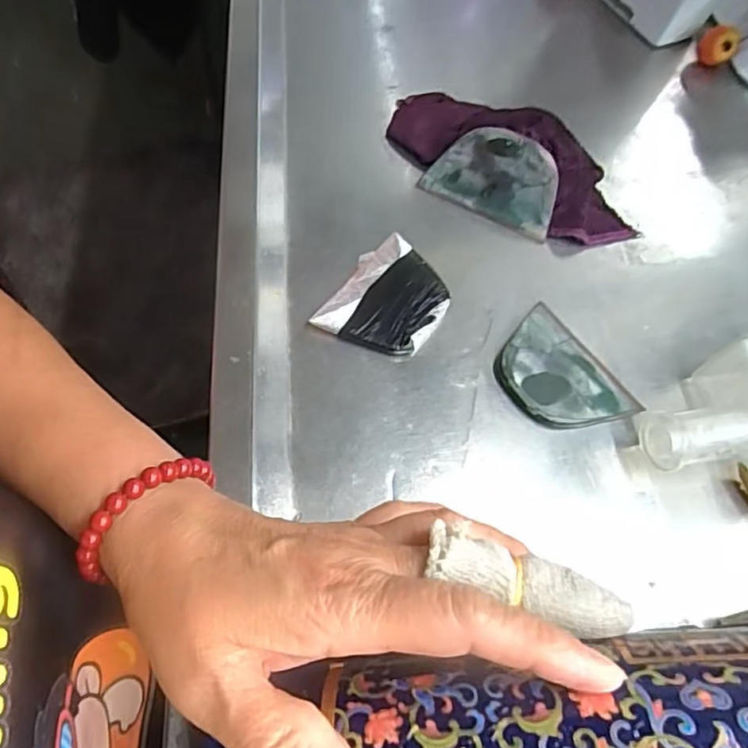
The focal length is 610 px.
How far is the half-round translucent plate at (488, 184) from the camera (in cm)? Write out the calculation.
Edge pixels: (422, 175), (547, 234)
True span ≈ 9.3 cm
Apparent span = sqrt((547 - 422)^2 + (234 - 175)^2) = 138 px
Distance = focal length * true span / apparent span = 610 * 9.3 / 138 = 41.1 cm
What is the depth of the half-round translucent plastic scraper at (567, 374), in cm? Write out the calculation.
Edge pixels: (527, 313), (630, 419)
True span ≈ 8.6 cm
Apparent span = sqrt((630 - 527)^2 + (419 - 313)^2) = 148 px
Distance = focal length * true span / apparent span = 610 * 8.6 / 148 = 35.4 cm
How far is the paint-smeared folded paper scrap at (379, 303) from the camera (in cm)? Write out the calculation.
Edge pixels: (399, 235), (318, 331)
True span ≈ 7.6 cm
Apparent span = sqrt((399 - 318)^2 + (331 - 235)^2) = 126 px
Distance = focal length * true span / apparent span = 610 * 7.6 / 126 = 36.8 cm
